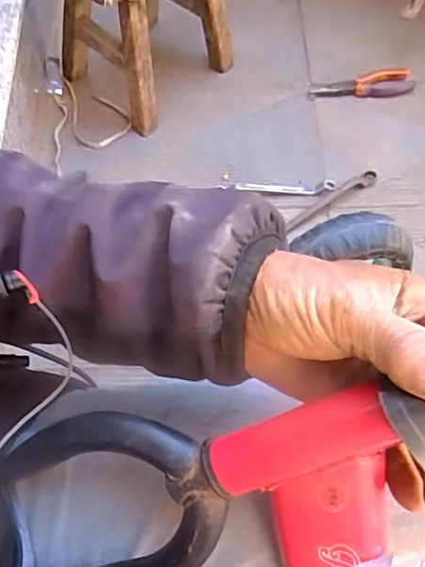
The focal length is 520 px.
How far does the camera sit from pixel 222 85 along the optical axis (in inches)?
43.96

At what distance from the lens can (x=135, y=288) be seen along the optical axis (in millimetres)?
264

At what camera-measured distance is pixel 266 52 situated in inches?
45.28

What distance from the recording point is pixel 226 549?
30.7cm

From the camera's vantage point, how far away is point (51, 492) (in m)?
0.333

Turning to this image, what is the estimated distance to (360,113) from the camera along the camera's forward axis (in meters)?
1.055

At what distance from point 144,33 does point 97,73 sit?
19.9cm

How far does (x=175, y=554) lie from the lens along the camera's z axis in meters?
0.268

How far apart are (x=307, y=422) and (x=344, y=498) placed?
4.3 cm

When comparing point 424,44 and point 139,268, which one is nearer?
point 139,268

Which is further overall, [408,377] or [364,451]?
[364,451]

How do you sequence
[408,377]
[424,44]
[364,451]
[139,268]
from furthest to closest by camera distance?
[424,44] > [139,268] > [364,451] > [408,377]

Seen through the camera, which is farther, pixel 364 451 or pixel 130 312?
pixel 130 312

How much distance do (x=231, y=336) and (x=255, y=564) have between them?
166 millimetres

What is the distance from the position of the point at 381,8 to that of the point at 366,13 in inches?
1.11

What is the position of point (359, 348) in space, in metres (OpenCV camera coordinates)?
(0.058, 0.029, 0.212)

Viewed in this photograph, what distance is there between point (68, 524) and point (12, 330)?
0.463ft

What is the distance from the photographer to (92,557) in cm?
32.6

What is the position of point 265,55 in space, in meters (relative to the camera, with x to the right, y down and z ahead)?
(0.094, -0.403, 1.148)

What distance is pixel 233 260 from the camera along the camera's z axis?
0.246m

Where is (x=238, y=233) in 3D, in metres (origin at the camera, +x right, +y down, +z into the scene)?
(0.011, -0.018, 0.251)

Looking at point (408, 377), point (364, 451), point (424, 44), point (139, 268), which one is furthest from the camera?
point (424, 44)

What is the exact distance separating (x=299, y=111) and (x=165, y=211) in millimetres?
862
